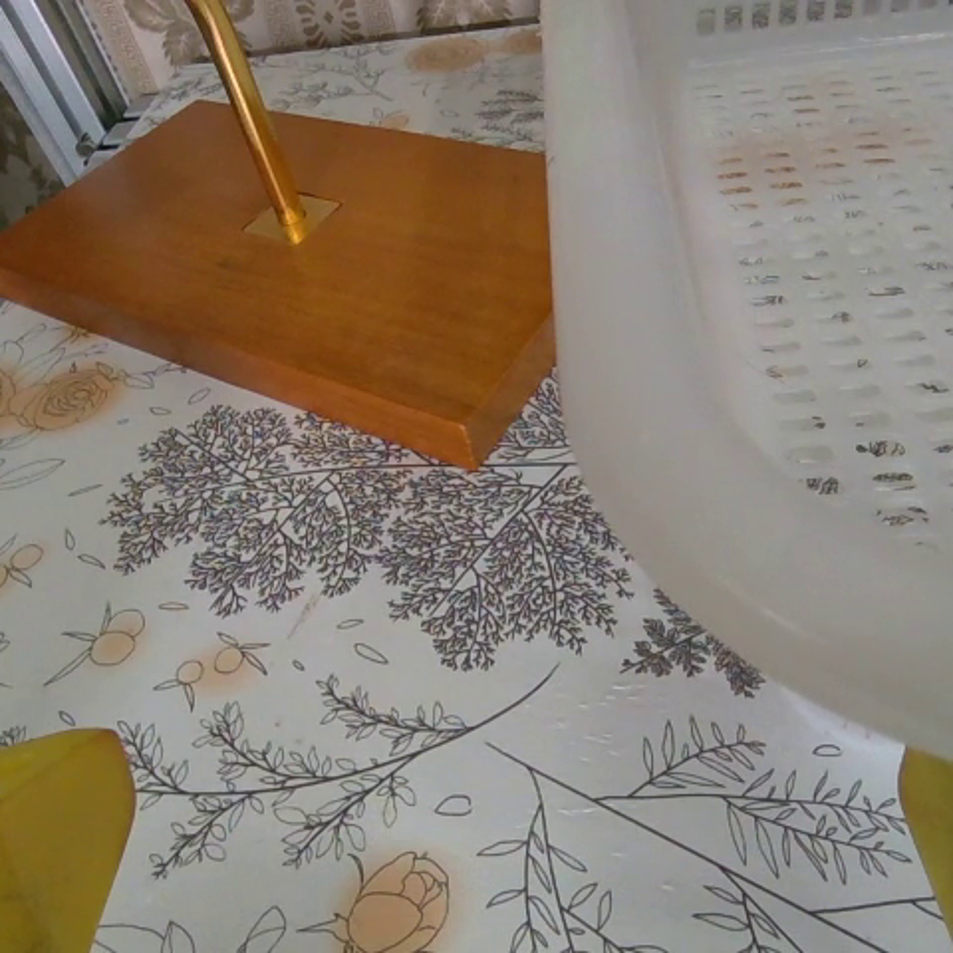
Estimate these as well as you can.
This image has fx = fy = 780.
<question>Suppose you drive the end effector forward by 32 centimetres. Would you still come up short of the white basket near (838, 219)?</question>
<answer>No</answer>
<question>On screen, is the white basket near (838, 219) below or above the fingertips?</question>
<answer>The white basket near (838, 219) appears above the fingertips in the image.</answer>
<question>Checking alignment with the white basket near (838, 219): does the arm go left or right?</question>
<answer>The side of the gripper that the white basket near (838, 219) is on is the right.</answer>
